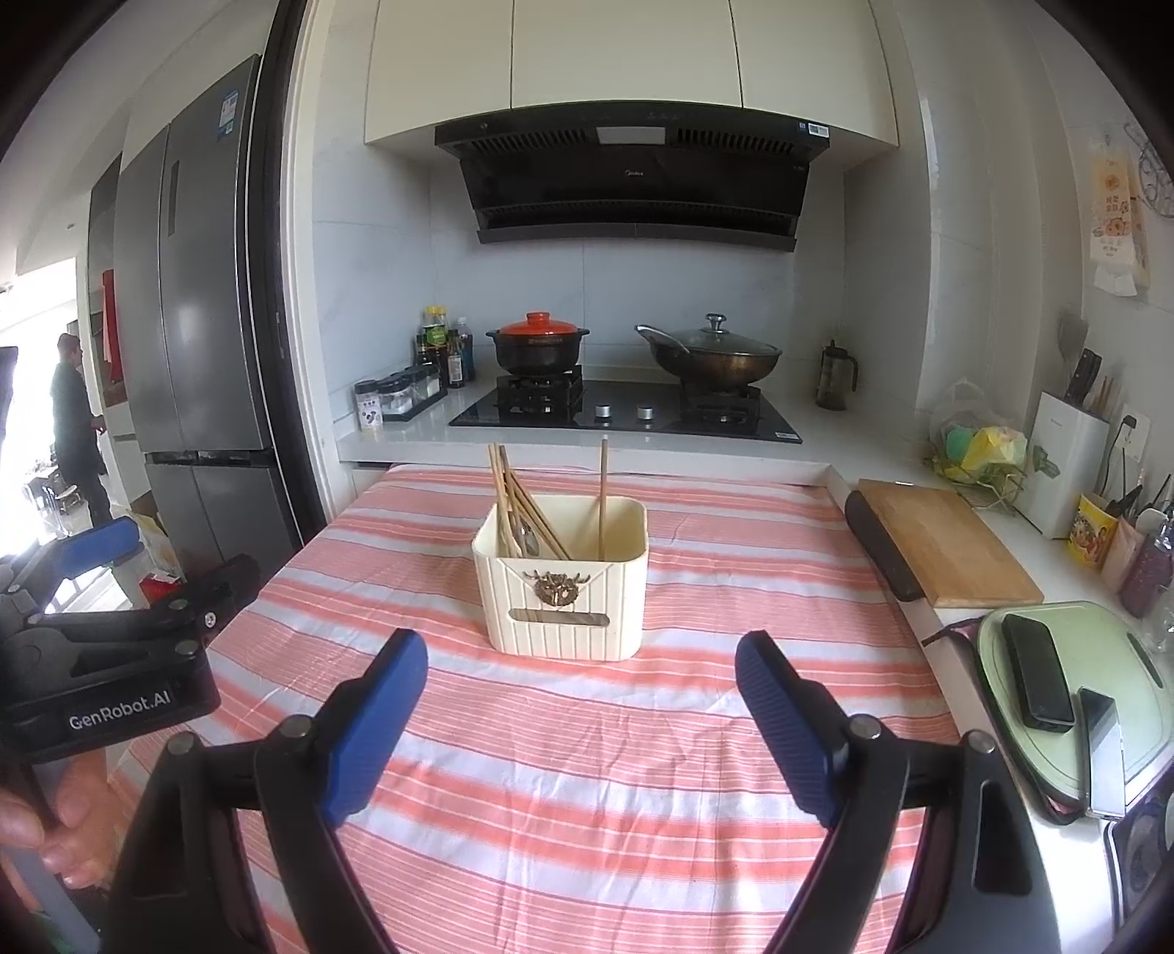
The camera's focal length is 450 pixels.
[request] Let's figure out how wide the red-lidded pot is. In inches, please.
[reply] Just about 8.5 inches.
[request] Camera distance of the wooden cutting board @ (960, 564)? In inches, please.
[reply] Close to 16.7 inches.
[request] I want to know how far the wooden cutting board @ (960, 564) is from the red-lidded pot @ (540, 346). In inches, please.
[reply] That's roughly 36.4 inches.
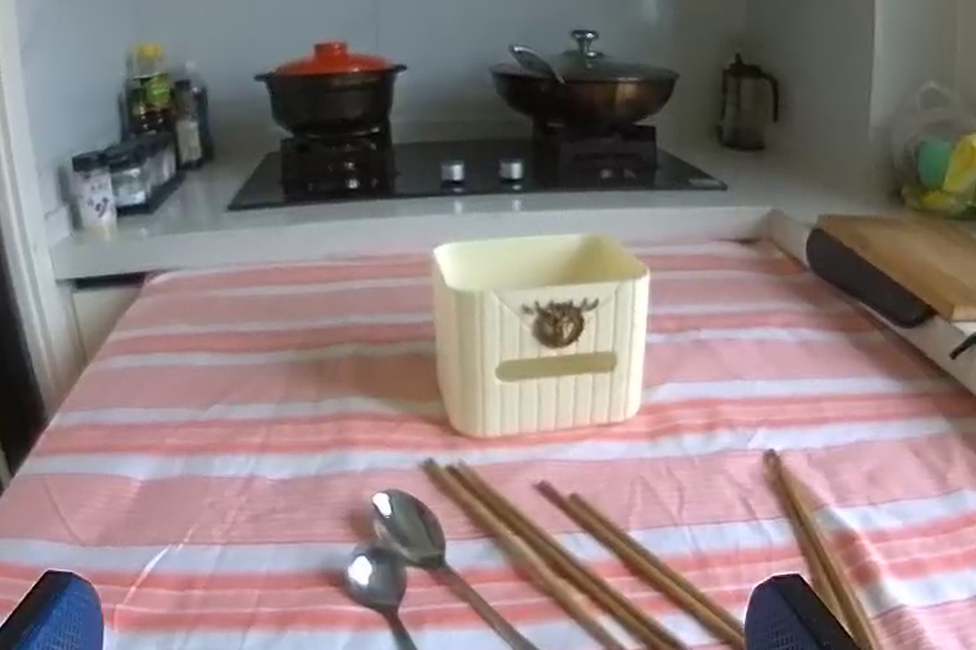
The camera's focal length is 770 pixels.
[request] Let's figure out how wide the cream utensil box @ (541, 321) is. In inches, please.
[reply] Just about 6.5 inches.
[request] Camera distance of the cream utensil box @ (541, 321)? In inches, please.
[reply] Close to 22.4 inches.
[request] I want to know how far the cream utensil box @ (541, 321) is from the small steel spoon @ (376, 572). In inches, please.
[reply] That's roughly 8.9 inches.
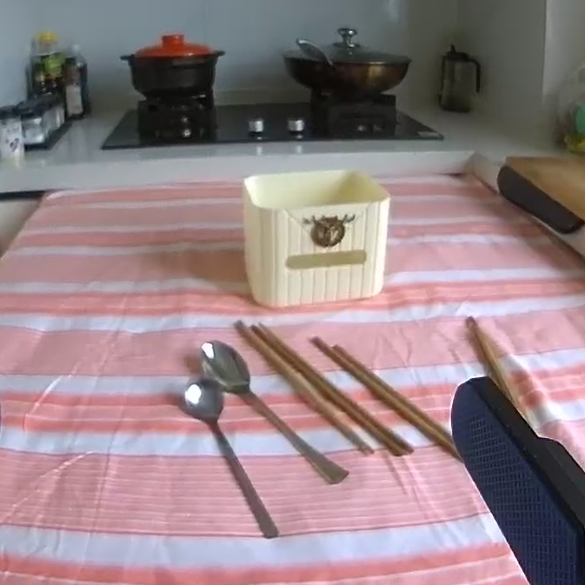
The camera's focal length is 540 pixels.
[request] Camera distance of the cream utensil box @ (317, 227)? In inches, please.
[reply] Close to 23.3 inches.
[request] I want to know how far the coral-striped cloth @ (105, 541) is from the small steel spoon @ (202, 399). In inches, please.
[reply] That's roughly 6.6 inches.
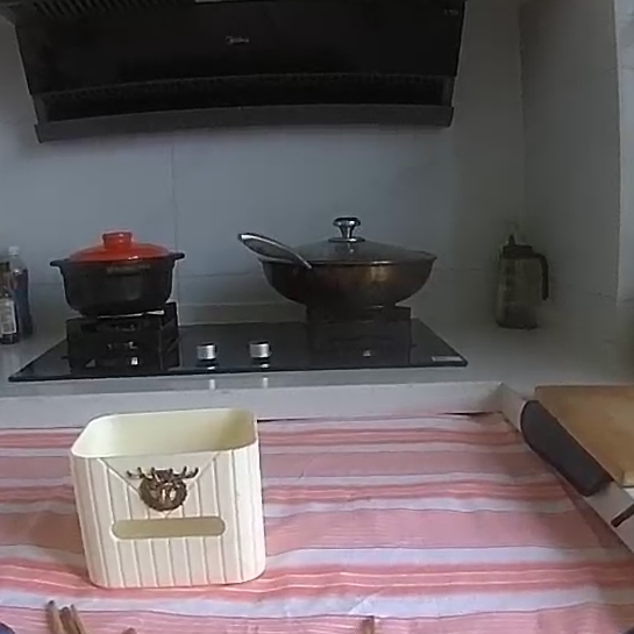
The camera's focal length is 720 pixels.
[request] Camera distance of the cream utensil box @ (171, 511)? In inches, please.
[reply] Close to 23.3 inches.
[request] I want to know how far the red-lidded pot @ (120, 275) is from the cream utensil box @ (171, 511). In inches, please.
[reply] That's roughly 29.3 inches.
